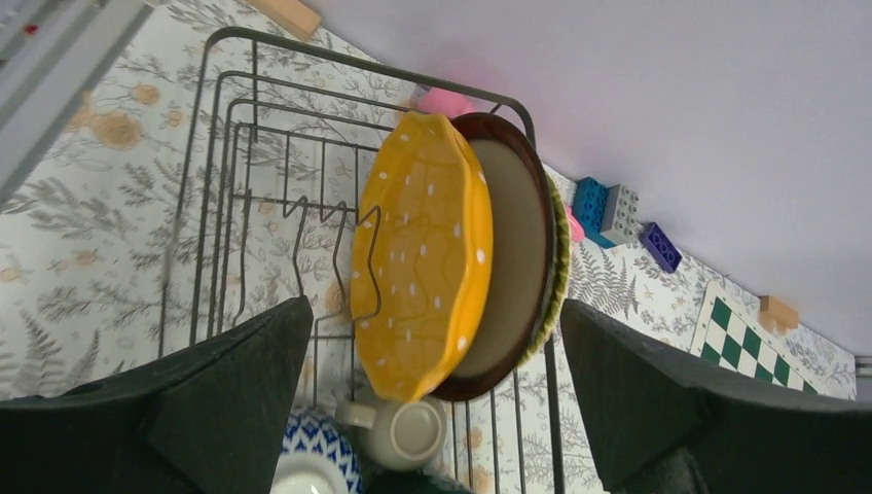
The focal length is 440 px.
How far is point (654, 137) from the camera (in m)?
0.442
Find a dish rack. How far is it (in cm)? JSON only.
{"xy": [295, 182], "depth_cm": 39.0}
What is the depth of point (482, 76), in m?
0.438
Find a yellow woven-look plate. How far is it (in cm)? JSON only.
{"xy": [428, 270], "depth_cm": 26.0}
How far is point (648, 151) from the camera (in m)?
0.463
